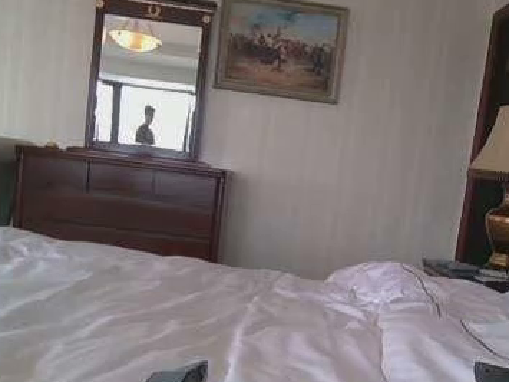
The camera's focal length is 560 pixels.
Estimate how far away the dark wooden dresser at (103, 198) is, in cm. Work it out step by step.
Actual size ≈ 113.6 cm
Edge pixels: (17, 187), (222, 214)
Size in pixels = √((222 - 17)² + (214 - 187)²) = 207 px
Depth = focal length · actual size / size in pixels = 560 · 113.6 / 207 = 307.3 cm
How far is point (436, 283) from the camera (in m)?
1.497
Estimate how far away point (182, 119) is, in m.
3.538
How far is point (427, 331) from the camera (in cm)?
95.9
